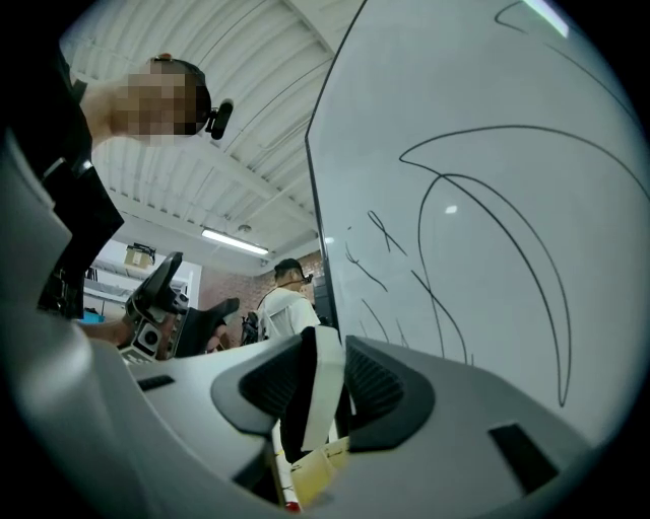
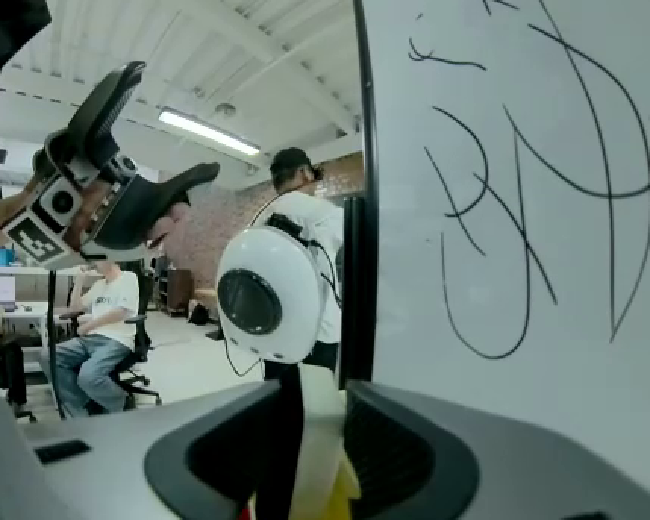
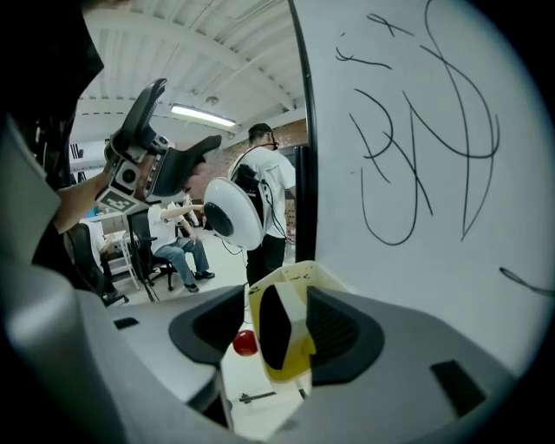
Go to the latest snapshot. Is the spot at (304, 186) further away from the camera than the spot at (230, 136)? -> No
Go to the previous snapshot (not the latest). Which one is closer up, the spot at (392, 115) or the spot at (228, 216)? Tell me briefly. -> The spot at (392, 115), I think.
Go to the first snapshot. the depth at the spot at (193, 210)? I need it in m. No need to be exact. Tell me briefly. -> Roughly 2.0m.
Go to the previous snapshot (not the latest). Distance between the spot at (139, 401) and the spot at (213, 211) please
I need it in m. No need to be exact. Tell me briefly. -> Around 3.7m, point to point.
